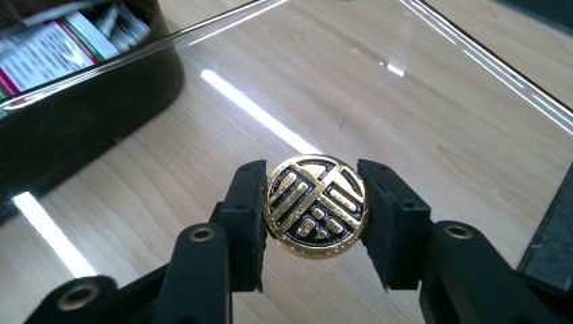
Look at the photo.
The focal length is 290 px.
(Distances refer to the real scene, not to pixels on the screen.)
**How far would I have to move to get from point (465, 242) to point (383, 122) in a straight line? Write numbers in words.**
Eighteen centimetres.

**Estimate how far point (76, 58) lies from point (111, 209) in the physical scene. Write numbers in words.**
Ten centimetres.

**What's the depth to point (15, 27)? Write numbers in words.**
Nineteen centimetres.

**For the log: distance between point (418, 205) and point (15, 27)? Write numbers in words.**
Twenty-six centimetres.

**depth of point (418, 205)
Write numbers in words.**
Seven centimetres.

**Distance of point (453, 240) from the lens? Write numbers in words.**
Six centimetres.

**What's the distance from my viewpoint to point (465, 242)? Write numbers in words.**
Six centimetres.

**How far back from the lens is point (111, 209)? Write numbers in words.**
Twenty centimetres.

